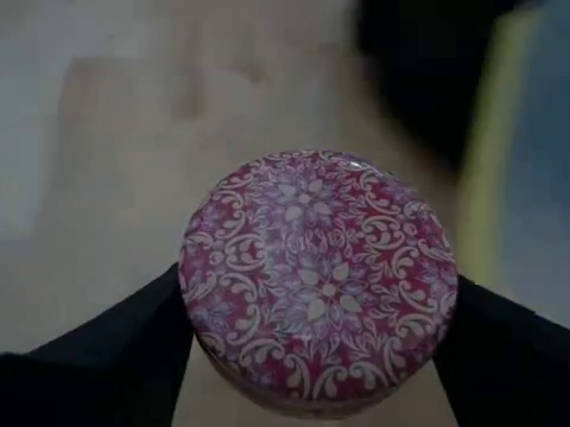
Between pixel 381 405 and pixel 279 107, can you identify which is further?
pixel 279 107

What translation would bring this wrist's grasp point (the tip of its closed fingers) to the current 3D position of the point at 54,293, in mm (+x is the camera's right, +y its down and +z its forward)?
(-107, 16, 55)

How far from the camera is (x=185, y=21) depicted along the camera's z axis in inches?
11.64

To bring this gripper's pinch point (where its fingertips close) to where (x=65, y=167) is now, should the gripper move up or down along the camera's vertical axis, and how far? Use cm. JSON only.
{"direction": "up", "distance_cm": 4.3}

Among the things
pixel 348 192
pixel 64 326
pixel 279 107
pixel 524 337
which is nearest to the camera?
pixel 524 337

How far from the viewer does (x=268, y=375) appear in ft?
0.235

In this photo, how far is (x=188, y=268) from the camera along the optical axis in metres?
0.081

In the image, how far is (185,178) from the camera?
213 millimetres

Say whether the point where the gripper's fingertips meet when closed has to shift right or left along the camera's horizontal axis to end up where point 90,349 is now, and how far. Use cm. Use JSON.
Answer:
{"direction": "left", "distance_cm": 3.6}

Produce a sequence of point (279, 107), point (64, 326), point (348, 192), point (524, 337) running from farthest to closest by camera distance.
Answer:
1. point (279, 107)
2. point (64, 326)
3. point (348, 192)
4. point (524, 337)

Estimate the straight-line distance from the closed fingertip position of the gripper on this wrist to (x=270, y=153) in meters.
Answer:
0.140

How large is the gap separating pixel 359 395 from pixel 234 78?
24.0 cm

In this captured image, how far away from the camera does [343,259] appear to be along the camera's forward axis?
83 millimetres

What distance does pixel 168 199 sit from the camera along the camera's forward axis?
20.3 cm

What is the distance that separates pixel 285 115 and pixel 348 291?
0.648 feet

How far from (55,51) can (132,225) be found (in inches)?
5.79

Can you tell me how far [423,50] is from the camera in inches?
9.36

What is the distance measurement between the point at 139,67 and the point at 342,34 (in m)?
0.168

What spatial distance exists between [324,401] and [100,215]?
158 mm

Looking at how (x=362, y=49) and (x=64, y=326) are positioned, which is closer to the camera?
(x=64, y=326)

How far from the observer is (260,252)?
0.082m

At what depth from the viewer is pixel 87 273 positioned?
0.172 metres

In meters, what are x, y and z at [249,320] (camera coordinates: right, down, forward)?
(-0.007, 0.021, 0.075)

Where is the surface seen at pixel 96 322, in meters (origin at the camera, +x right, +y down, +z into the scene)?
(-0.034, 0.020, 0.069)

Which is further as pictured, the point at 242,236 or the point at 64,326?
the point at 64,326

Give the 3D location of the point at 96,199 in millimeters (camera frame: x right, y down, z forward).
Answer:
(-97, -7, 194)

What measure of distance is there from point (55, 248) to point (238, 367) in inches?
5.62
